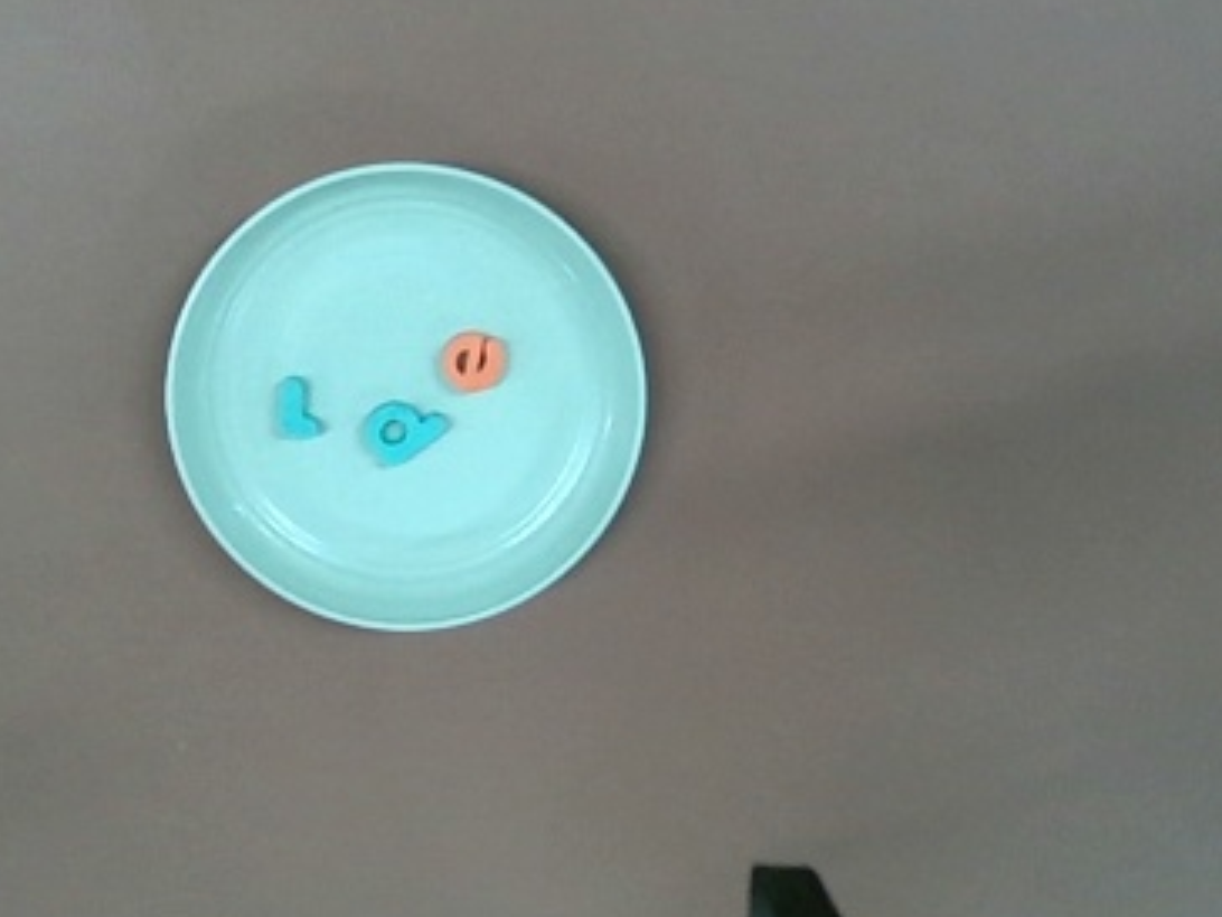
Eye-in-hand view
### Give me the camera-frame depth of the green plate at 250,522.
~56.5 centimetres

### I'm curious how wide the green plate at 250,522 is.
~20.0 centimetres

